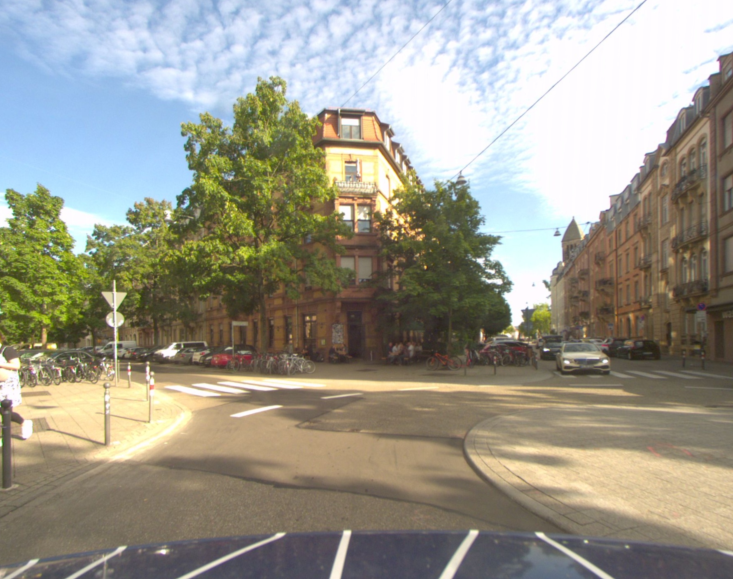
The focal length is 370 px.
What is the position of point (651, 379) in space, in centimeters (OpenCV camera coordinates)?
(1064, 346, 1432)

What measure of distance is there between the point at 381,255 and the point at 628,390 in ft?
48.8

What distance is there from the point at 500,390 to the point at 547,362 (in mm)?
17521

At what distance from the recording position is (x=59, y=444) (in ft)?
18.2

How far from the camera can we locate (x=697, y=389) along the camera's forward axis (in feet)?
37.5

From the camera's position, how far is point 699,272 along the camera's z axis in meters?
26.3

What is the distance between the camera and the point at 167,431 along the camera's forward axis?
21.7 feet

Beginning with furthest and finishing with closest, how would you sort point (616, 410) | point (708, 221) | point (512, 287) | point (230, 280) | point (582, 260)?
point (582, 260)
point (708, 221)
point (230, 280)
point (512, 287)
point (616, 410)

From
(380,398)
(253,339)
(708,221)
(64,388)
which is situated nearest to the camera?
(380,398)

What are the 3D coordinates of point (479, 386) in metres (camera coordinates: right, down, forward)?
(3.96, 3.48, 13.20)

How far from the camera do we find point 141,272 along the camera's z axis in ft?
113

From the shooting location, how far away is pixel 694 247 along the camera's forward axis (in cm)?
2705

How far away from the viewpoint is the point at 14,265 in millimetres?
22813

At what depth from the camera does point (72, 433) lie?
6.31m

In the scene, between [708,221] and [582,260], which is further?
[582,260]

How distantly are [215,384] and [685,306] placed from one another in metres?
32.1

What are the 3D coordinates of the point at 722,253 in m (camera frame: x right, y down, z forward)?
(20.65, -1.90, 23.58)

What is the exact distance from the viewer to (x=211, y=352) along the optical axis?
90.5ft

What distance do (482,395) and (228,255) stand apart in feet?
54.1

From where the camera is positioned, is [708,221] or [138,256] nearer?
[708,221]

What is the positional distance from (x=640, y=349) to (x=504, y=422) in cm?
2530

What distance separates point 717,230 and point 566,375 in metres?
15.6

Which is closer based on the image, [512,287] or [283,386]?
[283,386]
